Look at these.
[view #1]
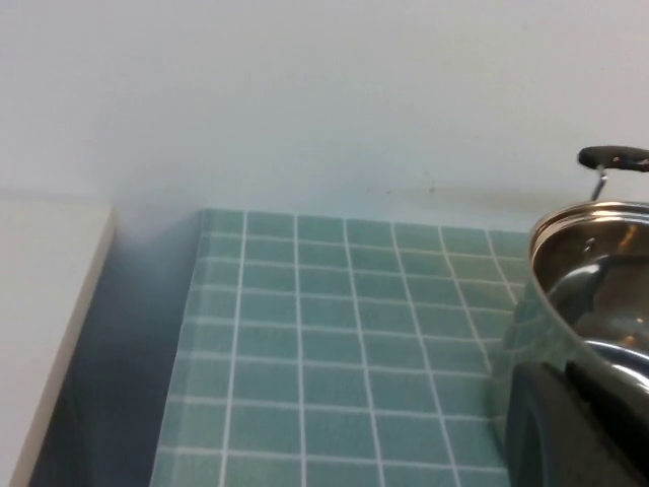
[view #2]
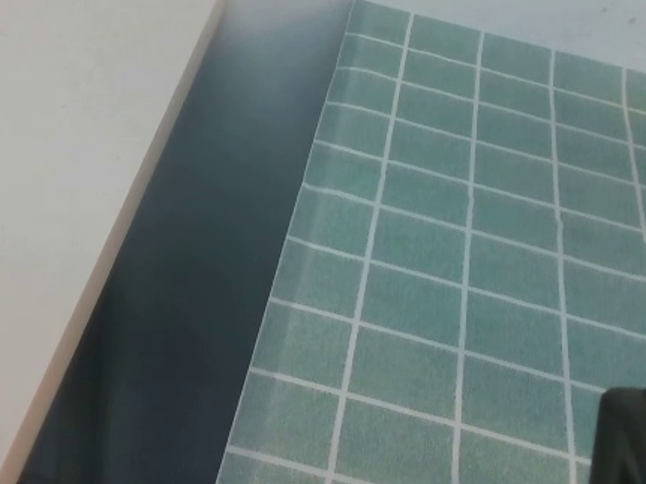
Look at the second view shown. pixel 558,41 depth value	63.6 centimetres
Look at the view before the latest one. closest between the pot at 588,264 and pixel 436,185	The pot at 588,264
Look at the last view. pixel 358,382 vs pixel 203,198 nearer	Pixel 358,382
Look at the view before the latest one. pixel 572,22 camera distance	52.5 centimetres
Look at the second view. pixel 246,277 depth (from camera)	81.8 centimetres
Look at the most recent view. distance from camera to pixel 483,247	47.4 centimetres
